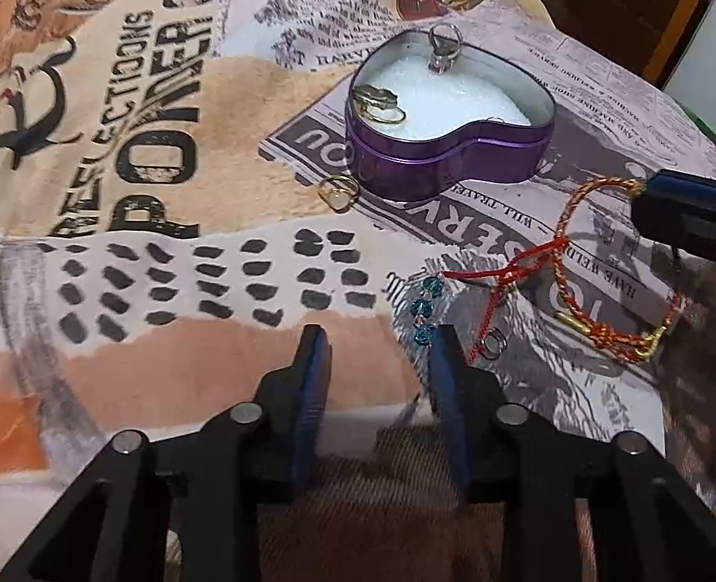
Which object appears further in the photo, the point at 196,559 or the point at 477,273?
the point at 477,273

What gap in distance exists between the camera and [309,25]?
0.215m

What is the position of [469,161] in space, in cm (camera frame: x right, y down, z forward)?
(4.9, -5.7, 16.7)

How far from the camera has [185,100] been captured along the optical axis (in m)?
0.172

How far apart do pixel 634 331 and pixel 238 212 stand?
0.173 meters

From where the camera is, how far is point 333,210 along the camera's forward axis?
16.8cm

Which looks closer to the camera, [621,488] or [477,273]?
[621,488]

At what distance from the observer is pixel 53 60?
175mm

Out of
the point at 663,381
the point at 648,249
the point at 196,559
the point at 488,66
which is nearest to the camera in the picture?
the point at 196,559

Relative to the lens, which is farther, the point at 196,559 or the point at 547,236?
the point at 547,236

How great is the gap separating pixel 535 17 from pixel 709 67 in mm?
897

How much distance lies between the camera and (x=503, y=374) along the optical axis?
0.132 m

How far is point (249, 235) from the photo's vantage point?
0.160 m

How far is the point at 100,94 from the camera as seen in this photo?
0.187 metres

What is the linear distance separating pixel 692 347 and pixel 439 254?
120 millimetres

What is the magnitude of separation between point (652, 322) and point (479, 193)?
0.318 ft

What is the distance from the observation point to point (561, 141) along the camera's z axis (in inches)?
7.57

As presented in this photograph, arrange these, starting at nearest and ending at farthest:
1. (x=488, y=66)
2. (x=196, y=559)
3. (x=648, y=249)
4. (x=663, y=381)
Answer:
(x=196, y=559) → (x=663, y=381) → (x=648, y=249) → (x=488, y=66)

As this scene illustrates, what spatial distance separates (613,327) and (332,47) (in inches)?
9.11

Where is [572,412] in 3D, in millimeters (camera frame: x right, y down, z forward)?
(73, 44, 122)

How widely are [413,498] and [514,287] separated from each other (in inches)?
3.48

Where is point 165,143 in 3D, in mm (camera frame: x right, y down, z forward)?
(-92, -66, 165)

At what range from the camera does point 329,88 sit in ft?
0.685
